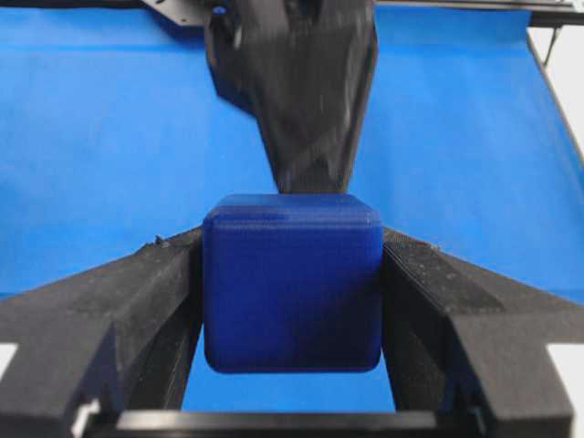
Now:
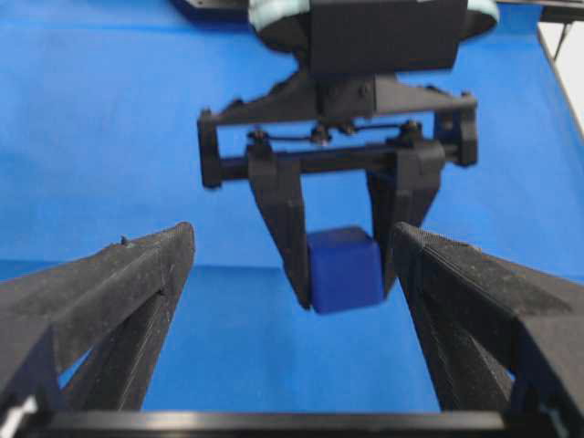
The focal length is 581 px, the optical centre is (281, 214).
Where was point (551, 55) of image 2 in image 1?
[542, 61]
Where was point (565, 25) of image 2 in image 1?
[554, 29]
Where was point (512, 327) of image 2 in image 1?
on the gripper
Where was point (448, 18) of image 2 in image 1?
moved
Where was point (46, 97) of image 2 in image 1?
[32, 121]
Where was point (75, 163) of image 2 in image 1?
[60, 187]
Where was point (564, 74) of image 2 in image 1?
[555, 81]
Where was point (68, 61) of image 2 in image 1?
[54, 84]
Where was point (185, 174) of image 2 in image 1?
[171, 195]
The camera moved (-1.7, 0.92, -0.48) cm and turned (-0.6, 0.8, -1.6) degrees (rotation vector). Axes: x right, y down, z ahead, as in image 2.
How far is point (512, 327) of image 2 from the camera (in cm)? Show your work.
In image 1: it moves with the camera, so can't triangulate
Depth by eye ≈ 9.2 cm
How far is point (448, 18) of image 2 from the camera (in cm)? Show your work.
In image 1: it moved, so can't triangulate
Depth by eye ≈ 21.5 cm
